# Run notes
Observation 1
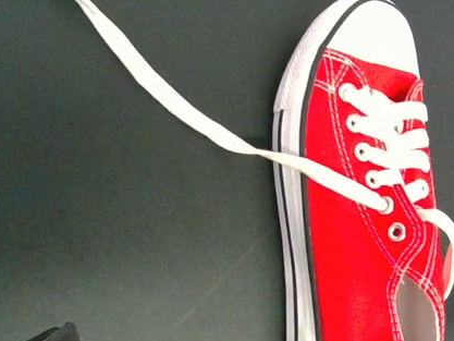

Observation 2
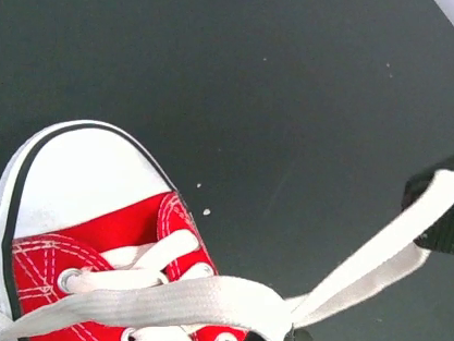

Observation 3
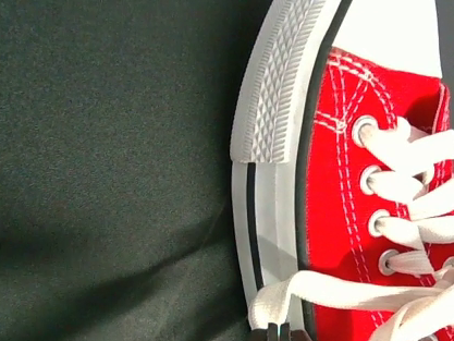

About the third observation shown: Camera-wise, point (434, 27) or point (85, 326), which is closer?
Point (85, 326) is in front.
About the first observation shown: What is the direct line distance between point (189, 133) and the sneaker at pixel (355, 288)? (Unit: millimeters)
Somewhere around 114 mm.
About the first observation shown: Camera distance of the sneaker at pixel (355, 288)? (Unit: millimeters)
About 201 mm.
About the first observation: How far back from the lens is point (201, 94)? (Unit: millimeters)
Its depth is about 230 mm.
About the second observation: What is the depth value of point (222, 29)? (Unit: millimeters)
About 338 mm from the camera.
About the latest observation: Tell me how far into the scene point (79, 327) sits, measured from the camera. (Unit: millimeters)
Estimated at 103 mm.
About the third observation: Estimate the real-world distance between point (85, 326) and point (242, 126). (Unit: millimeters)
I'd say 69 mm.
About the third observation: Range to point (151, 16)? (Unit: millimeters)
It's about 122 mm away.
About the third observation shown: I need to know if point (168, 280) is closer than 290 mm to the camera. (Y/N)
Y
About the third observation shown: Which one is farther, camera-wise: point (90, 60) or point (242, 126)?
That's point (242, 126).
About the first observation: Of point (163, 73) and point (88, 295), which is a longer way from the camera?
Point (163, 73) sits farther back.
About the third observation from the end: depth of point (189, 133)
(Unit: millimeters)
About 223 mm from the camera.
